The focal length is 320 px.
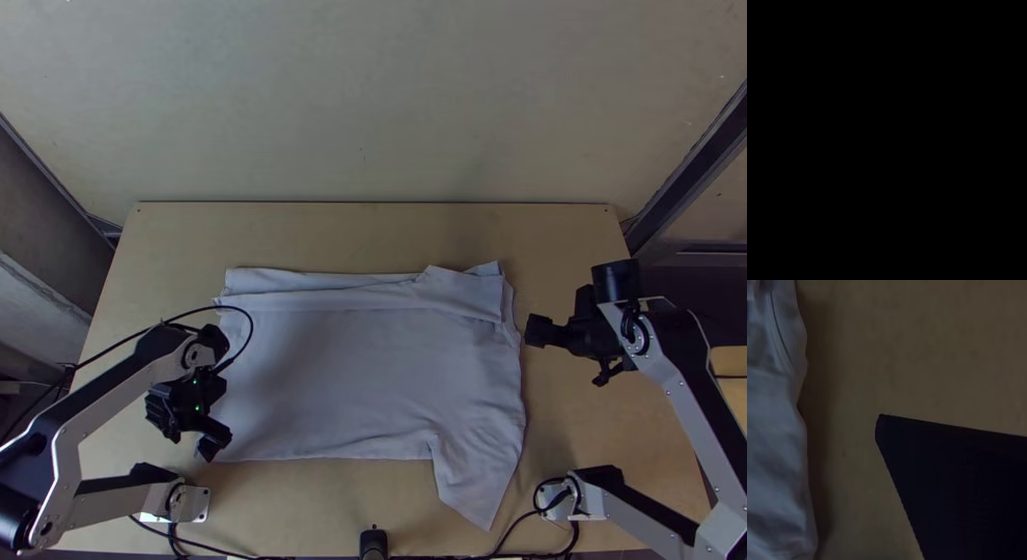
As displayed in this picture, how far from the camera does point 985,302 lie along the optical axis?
0.837ft

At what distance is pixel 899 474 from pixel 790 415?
0.148m

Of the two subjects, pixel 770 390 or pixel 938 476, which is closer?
pixel 938 476

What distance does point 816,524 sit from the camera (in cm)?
25.9

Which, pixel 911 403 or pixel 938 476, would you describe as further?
pixel 911 403

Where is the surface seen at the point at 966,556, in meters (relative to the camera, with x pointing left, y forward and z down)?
(-0.023, 0.076, 0.035)

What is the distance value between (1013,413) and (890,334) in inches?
5.06

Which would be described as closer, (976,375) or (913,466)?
(913,466)

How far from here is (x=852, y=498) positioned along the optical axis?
0.851 ft

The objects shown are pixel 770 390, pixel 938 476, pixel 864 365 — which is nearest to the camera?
pixel 938 476

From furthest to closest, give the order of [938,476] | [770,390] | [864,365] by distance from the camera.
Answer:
[864,365]
[770,390]
[938,476]

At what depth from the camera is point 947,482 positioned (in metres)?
0.081

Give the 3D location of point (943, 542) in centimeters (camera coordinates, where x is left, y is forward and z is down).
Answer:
(-1.8, 8.5, 3.4)

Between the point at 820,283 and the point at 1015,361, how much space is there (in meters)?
0.179

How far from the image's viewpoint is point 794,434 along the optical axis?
236mm

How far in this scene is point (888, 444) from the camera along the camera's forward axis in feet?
0.354

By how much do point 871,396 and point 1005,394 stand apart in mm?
117

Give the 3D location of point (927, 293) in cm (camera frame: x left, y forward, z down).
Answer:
(-3.7, 24.8, -9.8)

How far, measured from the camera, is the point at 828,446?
251 millimetres

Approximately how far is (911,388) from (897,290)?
0.255ft

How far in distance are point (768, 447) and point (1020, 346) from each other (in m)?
0.227

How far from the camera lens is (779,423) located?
0.232 meters

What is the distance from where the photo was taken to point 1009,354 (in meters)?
0.263
